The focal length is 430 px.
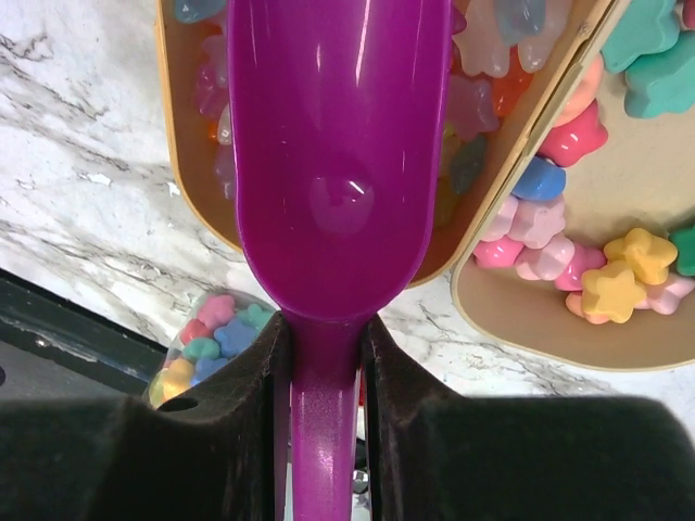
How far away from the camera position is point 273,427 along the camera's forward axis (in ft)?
0.299

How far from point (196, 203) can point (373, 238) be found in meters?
0.067

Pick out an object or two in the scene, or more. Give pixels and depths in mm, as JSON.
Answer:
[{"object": "purple scoop", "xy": [342, 163], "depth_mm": 132}]

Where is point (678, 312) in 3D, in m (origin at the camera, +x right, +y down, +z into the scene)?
(0.130, 0.019, 0.167)

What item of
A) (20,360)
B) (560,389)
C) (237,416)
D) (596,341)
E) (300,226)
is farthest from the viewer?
(20,360)

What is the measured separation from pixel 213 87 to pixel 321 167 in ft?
0.145

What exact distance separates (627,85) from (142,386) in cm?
44.4

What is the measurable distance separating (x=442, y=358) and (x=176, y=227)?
0.178m

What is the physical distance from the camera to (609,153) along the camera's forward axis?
144 mm

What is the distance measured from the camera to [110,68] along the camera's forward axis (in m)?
0.170

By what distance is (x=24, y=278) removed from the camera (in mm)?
312

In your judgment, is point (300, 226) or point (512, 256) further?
point (512, 256)

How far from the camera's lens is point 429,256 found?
0.157m

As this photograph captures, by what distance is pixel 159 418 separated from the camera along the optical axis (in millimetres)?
40

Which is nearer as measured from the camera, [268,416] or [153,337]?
[268,416]

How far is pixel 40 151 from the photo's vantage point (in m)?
0.212

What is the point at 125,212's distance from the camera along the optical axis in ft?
0.764

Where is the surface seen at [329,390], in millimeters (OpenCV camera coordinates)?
(-7, 41, 138)
